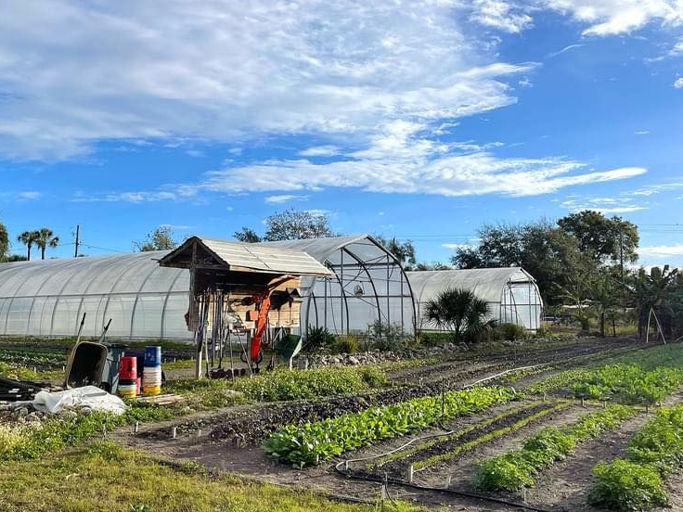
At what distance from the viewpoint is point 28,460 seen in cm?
806

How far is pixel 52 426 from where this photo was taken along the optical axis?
9513mm

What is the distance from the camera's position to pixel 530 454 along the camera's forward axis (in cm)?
823

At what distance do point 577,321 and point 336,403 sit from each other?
4077 cm

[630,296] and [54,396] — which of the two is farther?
[630,296]

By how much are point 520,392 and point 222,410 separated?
6.53 metres

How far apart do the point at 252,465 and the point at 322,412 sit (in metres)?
3.48

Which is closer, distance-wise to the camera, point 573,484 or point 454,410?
point 573,484

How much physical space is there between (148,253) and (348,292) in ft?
30.1

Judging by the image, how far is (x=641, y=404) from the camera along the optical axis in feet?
45.1

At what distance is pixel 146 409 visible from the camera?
452 inches

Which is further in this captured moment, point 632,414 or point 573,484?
point 632,414

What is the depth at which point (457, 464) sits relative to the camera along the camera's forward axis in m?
8.53

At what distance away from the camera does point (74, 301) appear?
27360 millimetres

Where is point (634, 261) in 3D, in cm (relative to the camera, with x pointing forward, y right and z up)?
(6942, 2927, -48)

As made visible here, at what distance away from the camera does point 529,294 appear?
40871mm

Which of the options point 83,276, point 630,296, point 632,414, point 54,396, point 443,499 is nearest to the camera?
point 443,499

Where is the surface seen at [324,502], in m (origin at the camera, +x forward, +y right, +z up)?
(6.80, -0.18, -2.44)

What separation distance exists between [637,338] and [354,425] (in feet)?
107

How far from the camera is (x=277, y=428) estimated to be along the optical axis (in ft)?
34.0

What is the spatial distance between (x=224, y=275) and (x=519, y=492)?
33.6 feet

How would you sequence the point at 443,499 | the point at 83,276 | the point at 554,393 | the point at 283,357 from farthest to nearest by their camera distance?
the point at 83,276 → the point at 283,357 → the point at 554,393 → the point at 443,499

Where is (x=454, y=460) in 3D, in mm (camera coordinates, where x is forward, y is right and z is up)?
(8658, 1404, -2559)
